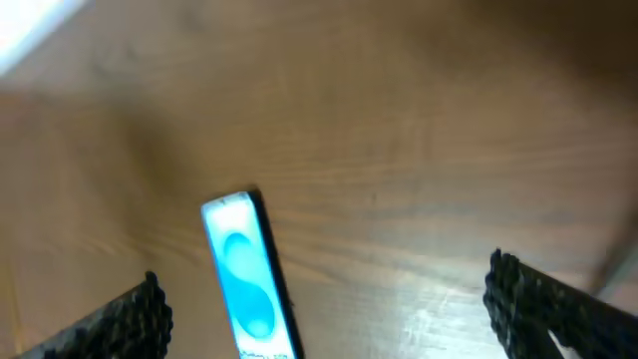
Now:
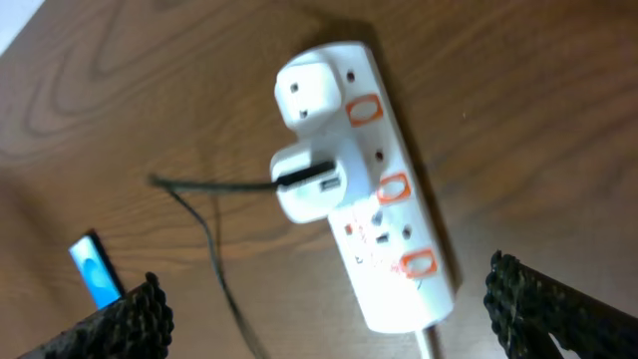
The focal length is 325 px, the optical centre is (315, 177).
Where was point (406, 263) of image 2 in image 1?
out of view
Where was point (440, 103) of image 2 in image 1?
out of view
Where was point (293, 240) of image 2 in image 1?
out of view
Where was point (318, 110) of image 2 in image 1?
out of view
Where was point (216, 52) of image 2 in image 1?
out of view
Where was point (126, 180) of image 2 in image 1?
[370, 119]
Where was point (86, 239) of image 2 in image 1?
[243, 199]
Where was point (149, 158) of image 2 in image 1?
[453, 83]
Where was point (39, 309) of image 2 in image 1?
[116, 274]
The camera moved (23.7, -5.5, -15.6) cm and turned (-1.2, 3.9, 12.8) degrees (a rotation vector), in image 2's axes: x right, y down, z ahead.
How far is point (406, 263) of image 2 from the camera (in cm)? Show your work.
In image 1: out of view, so can't triangulate
Depth ≈ 22.0 cm
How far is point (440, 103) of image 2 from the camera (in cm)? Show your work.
In image 1: out of view, so can't triangulate
Depth ≈ 21.2 cm
